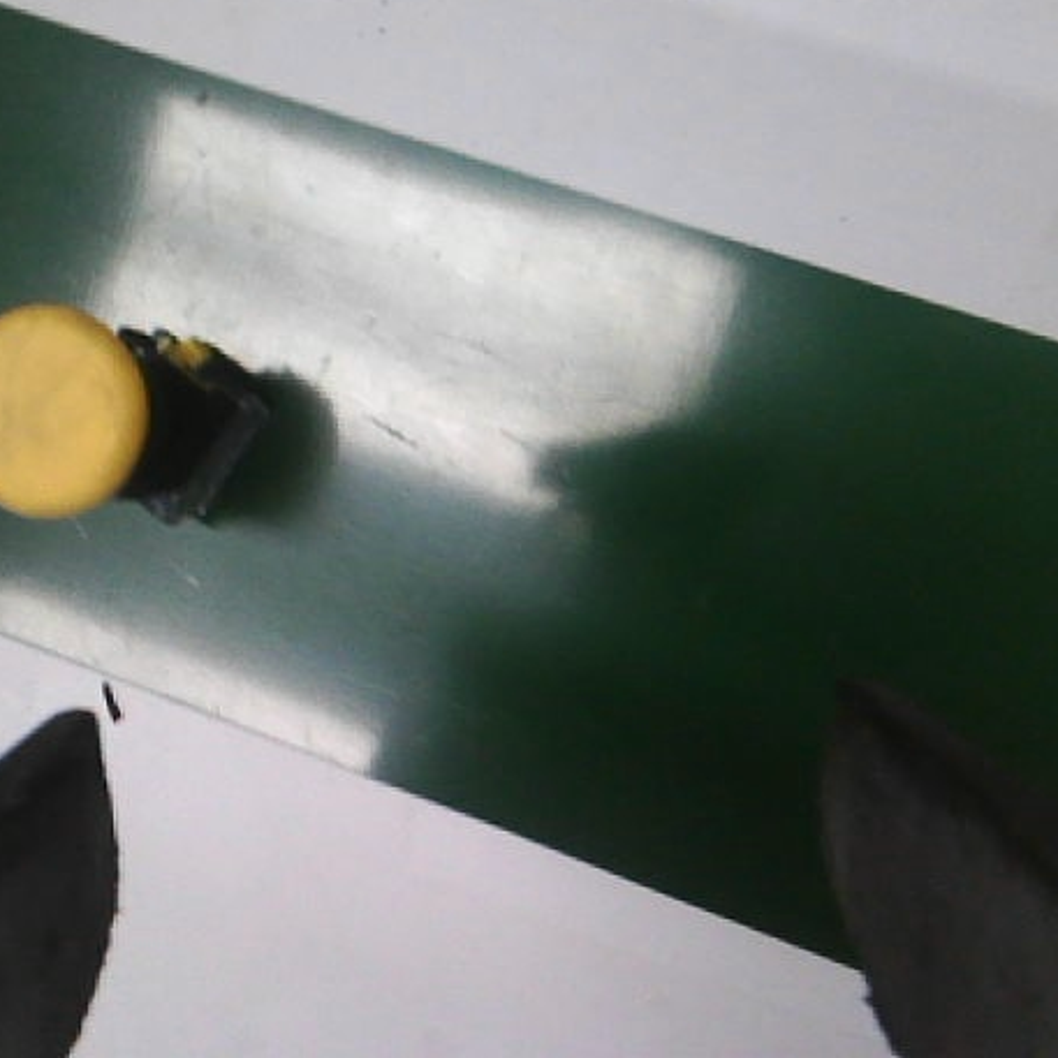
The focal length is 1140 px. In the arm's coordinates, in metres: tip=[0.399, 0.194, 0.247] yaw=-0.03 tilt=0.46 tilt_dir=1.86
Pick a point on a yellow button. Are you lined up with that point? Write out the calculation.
Yellow button: pixel (45, 399)
Going straight down, the gripper lands at: (582, 655)
Gap right in the picture ≈ -0.089 m
Gap up in the picture ≈ 0.053 m
Picture right, in the arm's axes = (cos(yaw), sin(yaw)) = (cos(-0.03), sin(-0.03)) = (1.000, -0.030)
Picture up, in the arm's axes = (-sin(yaw), cos(yaw)) = (0.030, 1.000)
Move = gap right * picture right + gap up * picture up = -0.089 * (1.000, -0.030) + 0.053 * (0.030, 1.000) = (-0.087, 0.056) m
Target = tip + move = (0.399, 0.194) + (-0.087, 0.056) = (0.312, 0.250) m
Length of the move = sqrt((-0.087)^2 + 0.056^2) = 0.103 m
Lined up (within 0.02 m)? 0.103 >= 0.02, so no
